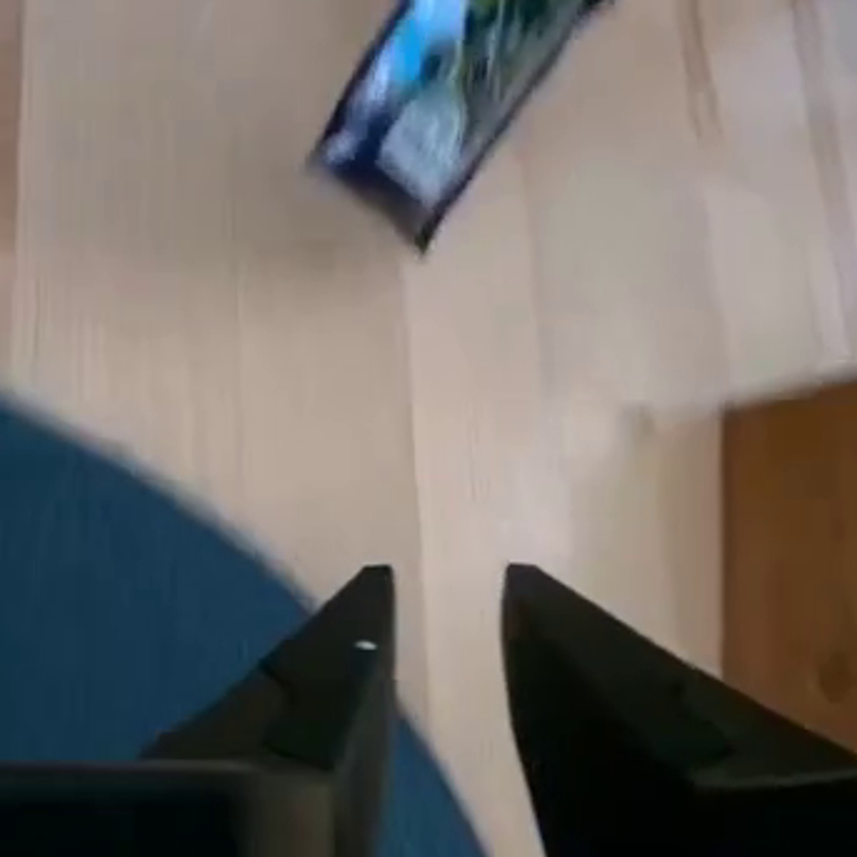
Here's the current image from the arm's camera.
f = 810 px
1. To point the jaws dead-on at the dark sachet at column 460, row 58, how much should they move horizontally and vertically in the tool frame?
The gripper should go 0.5 centimetres to the right and 7.5 centimetres up.
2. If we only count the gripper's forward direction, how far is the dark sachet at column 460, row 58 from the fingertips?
Still 7.6 centimetres.
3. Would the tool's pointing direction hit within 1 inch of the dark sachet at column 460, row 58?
no
